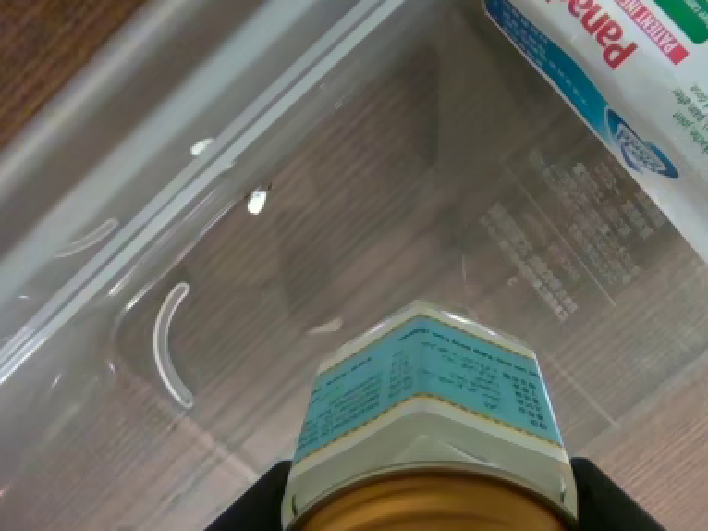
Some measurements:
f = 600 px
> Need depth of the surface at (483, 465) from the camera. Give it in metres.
0.073 m
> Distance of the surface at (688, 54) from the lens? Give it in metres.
0.088 m
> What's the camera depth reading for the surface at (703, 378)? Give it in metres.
0.151 m
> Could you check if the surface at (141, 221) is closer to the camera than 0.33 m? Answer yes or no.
yes
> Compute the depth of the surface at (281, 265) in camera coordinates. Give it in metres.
0.145 m
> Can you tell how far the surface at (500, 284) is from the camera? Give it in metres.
0.145 m
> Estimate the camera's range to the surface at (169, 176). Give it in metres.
0.141 m
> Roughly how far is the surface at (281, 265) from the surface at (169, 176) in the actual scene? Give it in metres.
0.031 m
